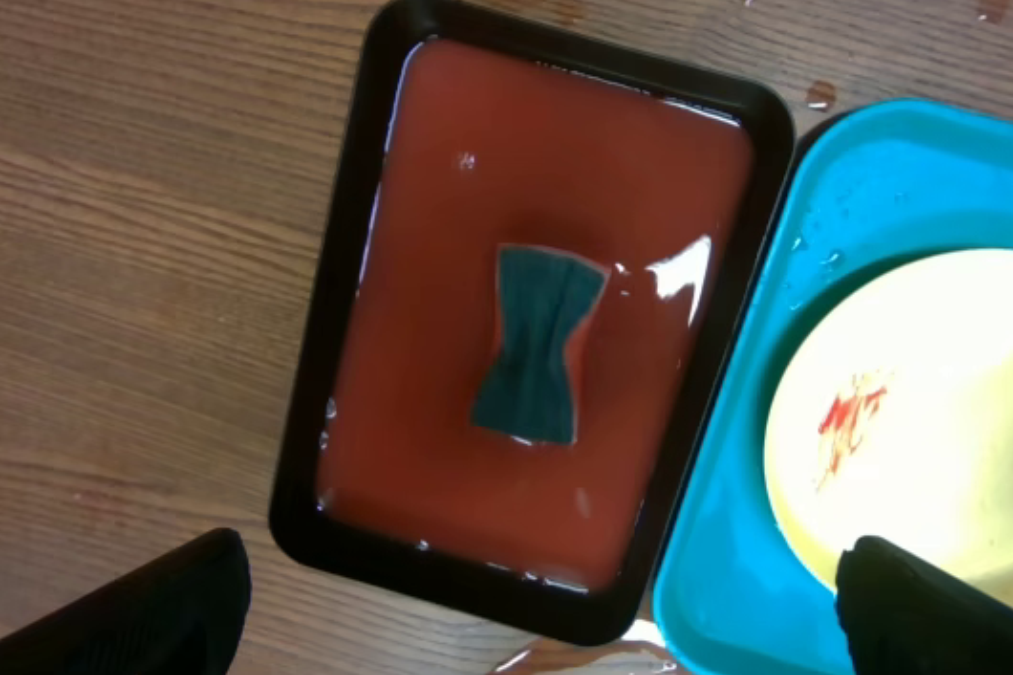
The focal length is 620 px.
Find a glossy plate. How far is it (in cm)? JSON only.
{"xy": [960, 436], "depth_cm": 30.8}
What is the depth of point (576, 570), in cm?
33.4
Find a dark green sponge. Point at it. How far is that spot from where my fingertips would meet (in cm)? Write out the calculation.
Where the fingertips would meet: at (539, 564), depth ≈ 9.5 cm
Dark green sponge: at (549, 282), depth ≈ 28.5 cm
Ahead = object depth - fingertip depth = 28.5 - 9.5 = 19.0 cm
Right of the fingertips ≈ 0.3 cm
Down from the fingertips ≈ -6.2 cm
Straight-line distance = √(ahead² + right² + down²) = √(19.0² + 0.3² + (-6.2)²) = 20.0 cm
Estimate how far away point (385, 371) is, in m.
0.33
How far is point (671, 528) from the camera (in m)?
0.32
